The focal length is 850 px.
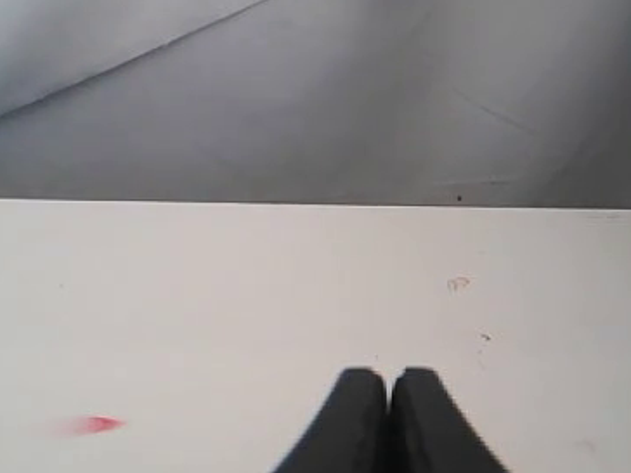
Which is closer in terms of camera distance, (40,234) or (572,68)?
(40,234)

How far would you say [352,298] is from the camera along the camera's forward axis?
570mm

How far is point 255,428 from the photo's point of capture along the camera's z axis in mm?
451

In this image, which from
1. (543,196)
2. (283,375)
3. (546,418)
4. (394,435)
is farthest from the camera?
(543,196)

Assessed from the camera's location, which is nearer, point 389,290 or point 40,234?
point 389,290

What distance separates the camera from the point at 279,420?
45.6 centimetres

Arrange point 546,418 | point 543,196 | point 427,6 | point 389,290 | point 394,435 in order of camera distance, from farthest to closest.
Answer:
point 543,196 → point 427,6 → point 389,290 → point 546,418 → point 394,435

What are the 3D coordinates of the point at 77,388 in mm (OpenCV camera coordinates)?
(-132, 85, 488)

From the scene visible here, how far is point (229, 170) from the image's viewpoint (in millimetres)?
1020

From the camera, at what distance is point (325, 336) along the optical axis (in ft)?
1.730

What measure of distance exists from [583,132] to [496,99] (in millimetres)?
110

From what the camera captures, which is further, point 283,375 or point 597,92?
point 597,92

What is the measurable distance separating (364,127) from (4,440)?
623 mm

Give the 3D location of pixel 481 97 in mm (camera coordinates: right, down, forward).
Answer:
(189, -158, 965)

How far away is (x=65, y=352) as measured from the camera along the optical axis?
52.3cm

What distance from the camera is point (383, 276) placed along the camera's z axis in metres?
0.596

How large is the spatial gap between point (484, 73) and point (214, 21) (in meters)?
0.303

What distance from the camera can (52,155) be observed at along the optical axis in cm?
102.1

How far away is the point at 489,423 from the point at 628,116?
2.050 ft

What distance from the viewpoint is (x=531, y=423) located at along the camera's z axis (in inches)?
17.52

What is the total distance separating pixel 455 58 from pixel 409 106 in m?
0.074

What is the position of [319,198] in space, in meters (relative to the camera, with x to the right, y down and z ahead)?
(0.005, -0.046, 1.032)

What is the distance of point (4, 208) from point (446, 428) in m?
0.674
